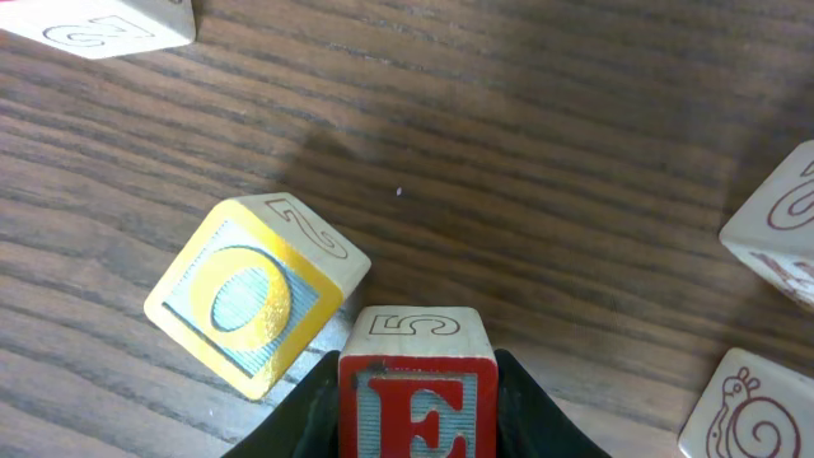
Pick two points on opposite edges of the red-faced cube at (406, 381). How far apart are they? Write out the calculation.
Real size ≈ 2.9 cm
Opposite edges: (340, 381), (496, 381)
Size in pixels = 496 - 340 = 156 px
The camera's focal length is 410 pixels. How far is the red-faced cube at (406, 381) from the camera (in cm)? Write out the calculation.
Depth = focal length * real size / size in pixels = 410 * 2.9 / 156 = 7.6 cm
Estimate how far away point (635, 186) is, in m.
0.099
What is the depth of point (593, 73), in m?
0.097
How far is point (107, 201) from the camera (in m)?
0.109
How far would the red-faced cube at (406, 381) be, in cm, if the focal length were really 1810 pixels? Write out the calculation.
Depth = focal length * real size / size in pixels = 1810 * 2.9 / 156 = 33.6 cm
